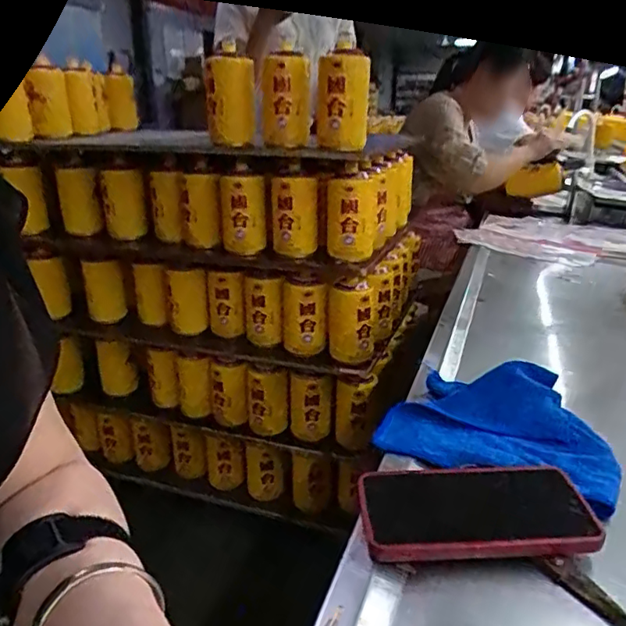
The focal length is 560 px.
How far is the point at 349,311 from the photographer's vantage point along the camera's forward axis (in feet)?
3.464

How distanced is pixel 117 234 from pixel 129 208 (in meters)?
0.072

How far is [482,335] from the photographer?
4.589 ft

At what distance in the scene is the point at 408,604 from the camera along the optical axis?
363 millimetres

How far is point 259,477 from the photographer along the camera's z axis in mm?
1290

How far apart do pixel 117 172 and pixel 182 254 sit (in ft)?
0.708

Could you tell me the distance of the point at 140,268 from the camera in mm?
1231

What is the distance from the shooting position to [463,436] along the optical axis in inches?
20.80

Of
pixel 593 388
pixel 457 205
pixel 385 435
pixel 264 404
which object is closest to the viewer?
pixel 385 435

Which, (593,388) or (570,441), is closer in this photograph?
(570,441)

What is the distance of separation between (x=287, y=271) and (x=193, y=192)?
242mm

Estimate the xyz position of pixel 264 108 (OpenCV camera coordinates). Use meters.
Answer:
(-0.085, -0.358, 0.976)

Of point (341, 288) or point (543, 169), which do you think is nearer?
point (341, 288)

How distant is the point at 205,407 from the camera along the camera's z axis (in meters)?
1.269

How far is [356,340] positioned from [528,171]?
0.954 meters

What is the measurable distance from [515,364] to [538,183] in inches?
50.42

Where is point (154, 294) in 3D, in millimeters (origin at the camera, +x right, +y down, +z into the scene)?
(-350, -41, 1234)

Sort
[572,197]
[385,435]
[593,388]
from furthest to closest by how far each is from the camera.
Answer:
[572,197]
[593,388]
[385,435]

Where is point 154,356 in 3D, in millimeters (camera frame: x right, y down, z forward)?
(-361, 99, 1274)

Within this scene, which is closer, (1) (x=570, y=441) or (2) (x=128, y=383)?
(1) (x=570, y=441)

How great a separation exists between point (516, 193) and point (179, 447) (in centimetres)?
134.1

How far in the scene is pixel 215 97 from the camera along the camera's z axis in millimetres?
981

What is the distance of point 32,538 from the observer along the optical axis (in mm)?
282
